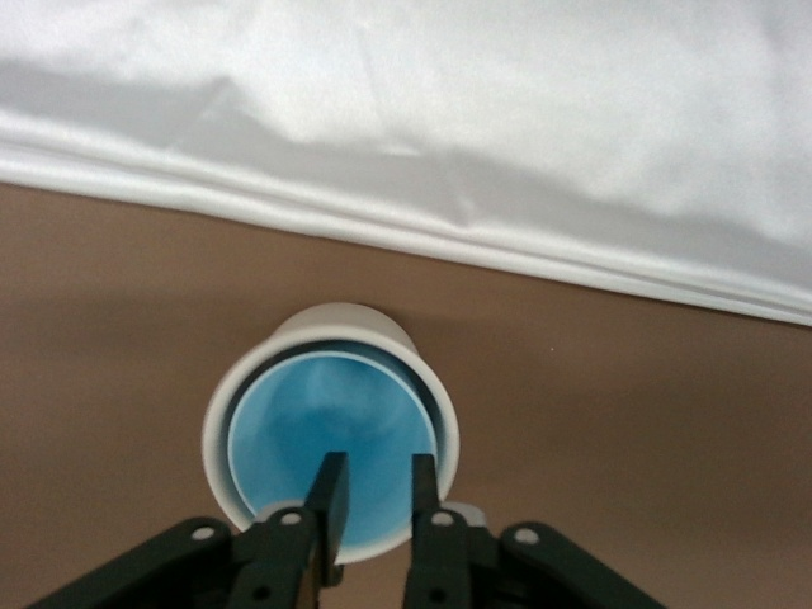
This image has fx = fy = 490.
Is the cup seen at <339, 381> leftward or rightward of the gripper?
Left.
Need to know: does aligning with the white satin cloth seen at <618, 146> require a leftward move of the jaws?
Nope.
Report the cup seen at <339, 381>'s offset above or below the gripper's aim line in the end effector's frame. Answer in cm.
2.1 centimeters up.
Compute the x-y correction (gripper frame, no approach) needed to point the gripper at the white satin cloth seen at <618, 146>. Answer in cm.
11.8 centimeters to the right, 13.8 centimeters up.
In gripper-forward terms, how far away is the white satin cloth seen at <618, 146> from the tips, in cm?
10.1 centimeters.
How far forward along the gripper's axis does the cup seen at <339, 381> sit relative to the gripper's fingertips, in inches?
3.1 inches.
